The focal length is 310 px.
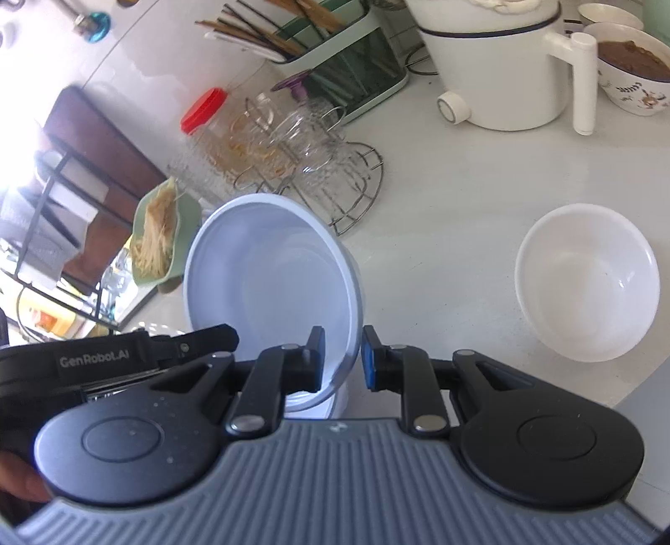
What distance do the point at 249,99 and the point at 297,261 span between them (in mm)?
335

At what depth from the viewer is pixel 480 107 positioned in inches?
11.49

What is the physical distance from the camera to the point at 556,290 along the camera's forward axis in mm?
210

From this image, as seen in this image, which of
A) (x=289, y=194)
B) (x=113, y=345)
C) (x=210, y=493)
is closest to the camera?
(x=210, y=493)

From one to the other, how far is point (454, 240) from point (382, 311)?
9.6 centimetres

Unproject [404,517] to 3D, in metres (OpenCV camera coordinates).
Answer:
(0.009, 0.038, 0.033)

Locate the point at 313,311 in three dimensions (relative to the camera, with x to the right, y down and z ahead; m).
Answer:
(-0.015, 0.030, 0.170)

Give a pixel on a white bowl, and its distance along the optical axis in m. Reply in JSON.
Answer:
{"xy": [586, 281], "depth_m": 0.197}

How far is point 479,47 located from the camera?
215 mm

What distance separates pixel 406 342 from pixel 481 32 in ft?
0.946

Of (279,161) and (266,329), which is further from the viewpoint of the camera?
(279,161)

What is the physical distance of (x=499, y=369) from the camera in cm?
7.5

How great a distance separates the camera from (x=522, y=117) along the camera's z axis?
0.272 metres

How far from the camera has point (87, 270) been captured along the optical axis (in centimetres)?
51.1

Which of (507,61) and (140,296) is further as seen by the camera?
(140,296)

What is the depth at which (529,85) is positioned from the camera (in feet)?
0.766

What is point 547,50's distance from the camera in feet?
0.626

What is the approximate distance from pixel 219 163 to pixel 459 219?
0.320 m
